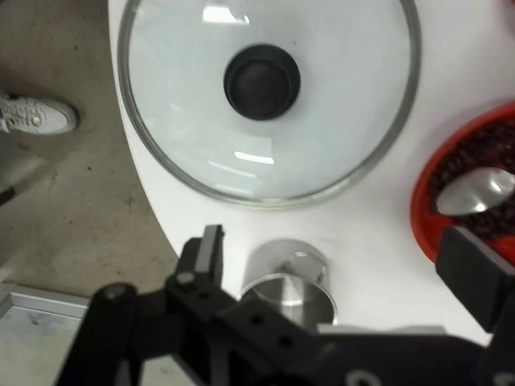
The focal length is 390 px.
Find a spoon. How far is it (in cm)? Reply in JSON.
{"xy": [482, 189], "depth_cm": 33.6}
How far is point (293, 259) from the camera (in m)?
0.379
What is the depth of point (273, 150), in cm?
36.8
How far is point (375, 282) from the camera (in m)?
0.429
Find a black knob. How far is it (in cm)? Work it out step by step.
Position in the image: (262, 71)
Edge pixels: (223, 82), (300, 82)
Span in the image = 300 - 223 = 77 px
Real span ≈ 5.9 cm
Distance from the camera = focal length × real span / span in the image = 390 × 5.9 / 77 = 29.9 cm
